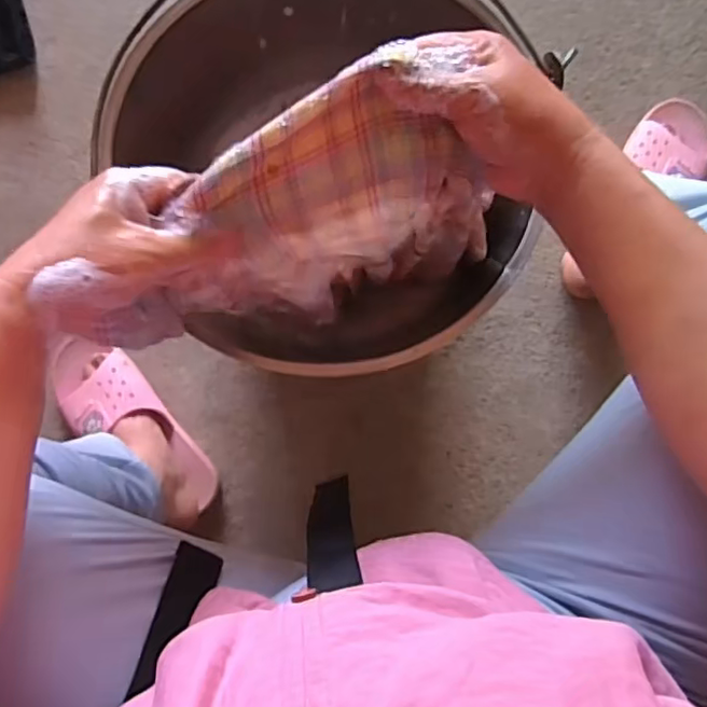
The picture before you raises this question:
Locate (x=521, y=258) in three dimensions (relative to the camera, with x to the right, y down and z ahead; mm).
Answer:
(125, -71, 483)

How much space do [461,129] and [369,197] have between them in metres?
0.070

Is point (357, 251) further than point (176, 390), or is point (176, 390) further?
point (176, 390)

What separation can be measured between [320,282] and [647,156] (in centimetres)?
45.4

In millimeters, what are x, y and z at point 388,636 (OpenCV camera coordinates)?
(15, 123, 281)

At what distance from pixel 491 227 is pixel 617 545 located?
0.856ft

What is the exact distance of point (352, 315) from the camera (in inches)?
24.38

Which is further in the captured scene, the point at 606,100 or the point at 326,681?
the point at 606,100

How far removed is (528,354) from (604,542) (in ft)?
1.272

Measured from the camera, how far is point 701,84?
76.4 cm

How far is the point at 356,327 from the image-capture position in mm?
624

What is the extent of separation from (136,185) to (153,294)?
0.234 ft

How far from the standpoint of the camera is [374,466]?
752mm

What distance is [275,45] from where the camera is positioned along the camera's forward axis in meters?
0.583

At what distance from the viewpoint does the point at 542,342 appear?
0.764 meters

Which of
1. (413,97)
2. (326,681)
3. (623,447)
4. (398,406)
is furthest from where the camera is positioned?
(398,406)

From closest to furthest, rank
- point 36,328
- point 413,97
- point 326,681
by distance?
point 326,681 → point 36,328 → point 413,97

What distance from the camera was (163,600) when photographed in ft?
1.303

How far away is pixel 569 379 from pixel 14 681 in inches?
24.54

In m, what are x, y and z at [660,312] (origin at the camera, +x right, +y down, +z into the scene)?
(0.147, -0.020, 0.312)

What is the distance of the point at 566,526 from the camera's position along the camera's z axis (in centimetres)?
41.7

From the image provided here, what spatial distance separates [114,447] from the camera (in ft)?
2.114
